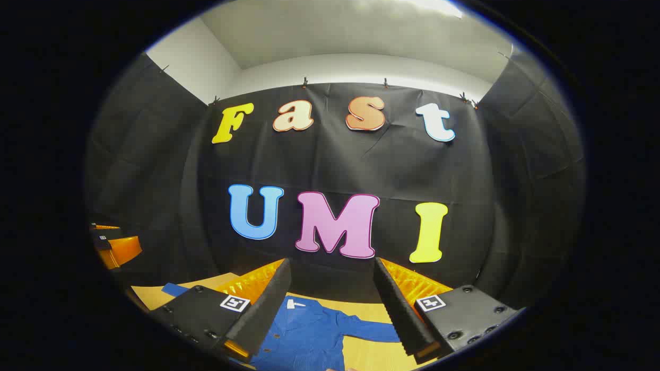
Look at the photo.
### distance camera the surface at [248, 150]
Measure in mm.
Around 854 millimeters.

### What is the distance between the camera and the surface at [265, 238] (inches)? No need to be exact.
30 inches.

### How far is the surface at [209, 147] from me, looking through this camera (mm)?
Around 881 millimeters.

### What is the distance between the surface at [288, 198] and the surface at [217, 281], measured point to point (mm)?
That's roughly 719 millimeters.

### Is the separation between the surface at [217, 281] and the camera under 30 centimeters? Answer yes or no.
no

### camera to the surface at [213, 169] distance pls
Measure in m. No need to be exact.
0.87 meters or so.

